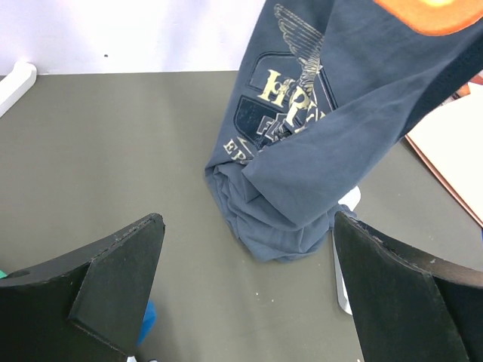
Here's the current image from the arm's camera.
| jaw tip to the cloth at pixel (337,79) distance (cm) | 19.3 |
